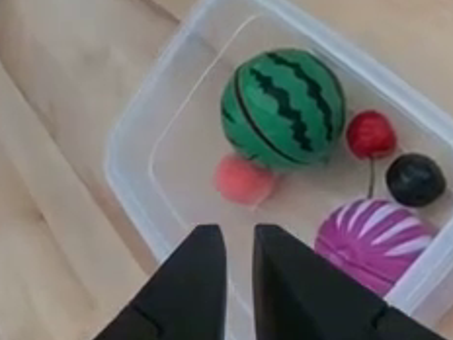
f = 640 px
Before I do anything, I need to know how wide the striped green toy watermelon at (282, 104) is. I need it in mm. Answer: About 58 mm.
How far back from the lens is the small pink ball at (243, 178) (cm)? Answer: About 33.8 cm.
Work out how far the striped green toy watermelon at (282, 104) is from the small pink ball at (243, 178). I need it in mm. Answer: About 60 mm.
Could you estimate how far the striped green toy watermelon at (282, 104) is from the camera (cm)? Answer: About 29.2 cm.
